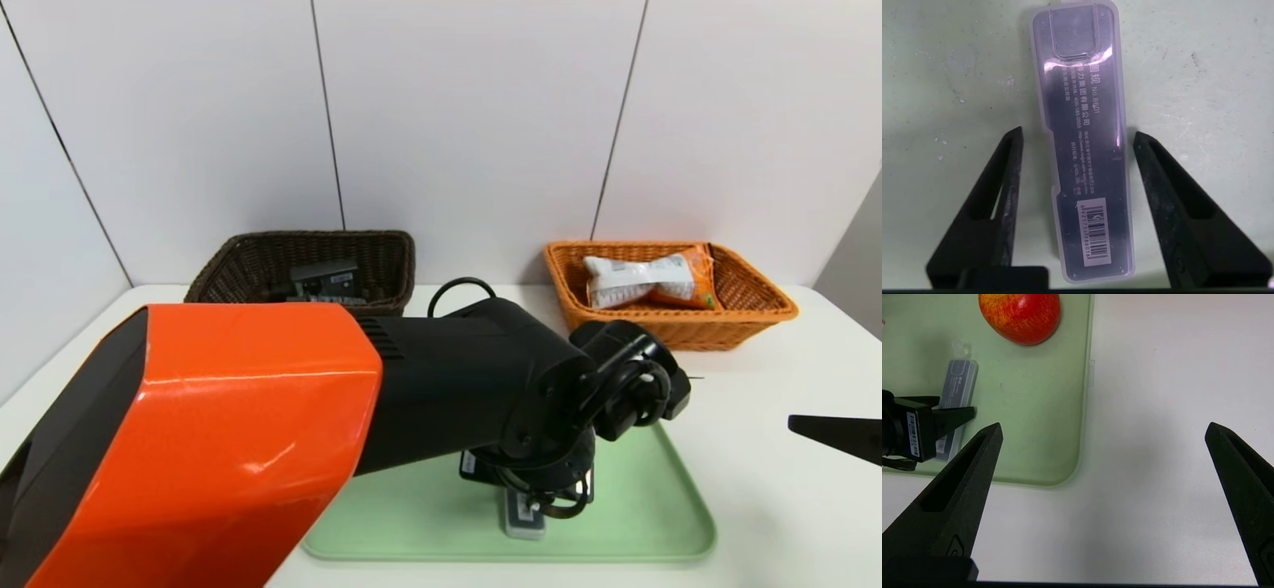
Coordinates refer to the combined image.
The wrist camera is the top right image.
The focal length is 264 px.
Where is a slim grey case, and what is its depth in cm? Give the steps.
Pixel: (1081, 163)
Opposite edges: (1053, 144), (1126, 139)
Apparent span = sqrt((1126 - 1053)^2 + (144 - 139)^2) = 73 px
Actual span: about 3.2 cm
Distance = focal length * actual span / apparent span = 264 * 3.2 / 73 = 11.6 cm
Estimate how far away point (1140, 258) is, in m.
0.14
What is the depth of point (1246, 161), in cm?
13.1
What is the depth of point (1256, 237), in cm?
14.0
